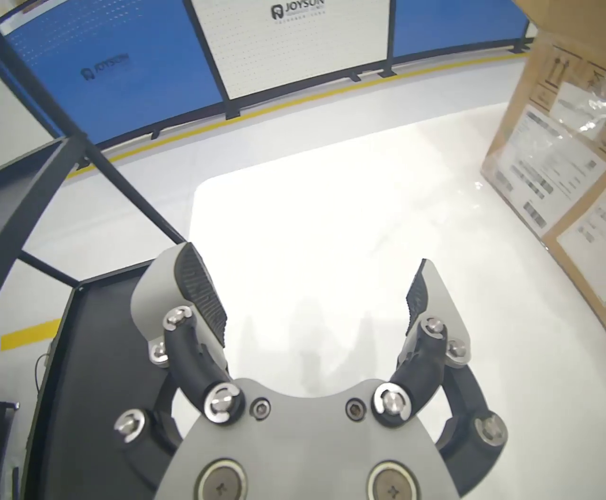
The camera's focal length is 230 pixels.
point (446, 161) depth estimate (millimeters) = 321
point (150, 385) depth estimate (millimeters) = 71
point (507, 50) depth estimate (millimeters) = 2061
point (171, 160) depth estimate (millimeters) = 1765
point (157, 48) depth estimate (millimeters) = 1555
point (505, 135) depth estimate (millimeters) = 245
